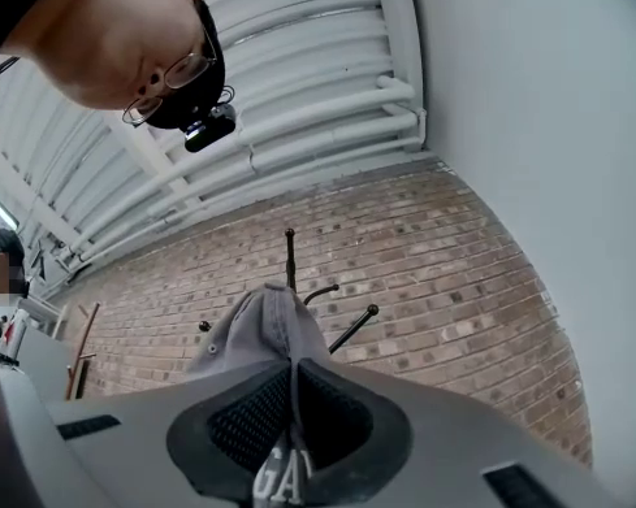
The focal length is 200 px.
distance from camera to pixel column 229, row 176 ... 1085 mm.
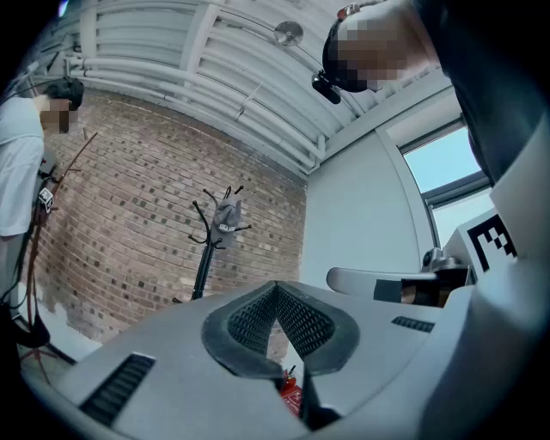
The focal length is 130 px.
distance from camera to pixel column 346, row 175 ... 1261 mm.
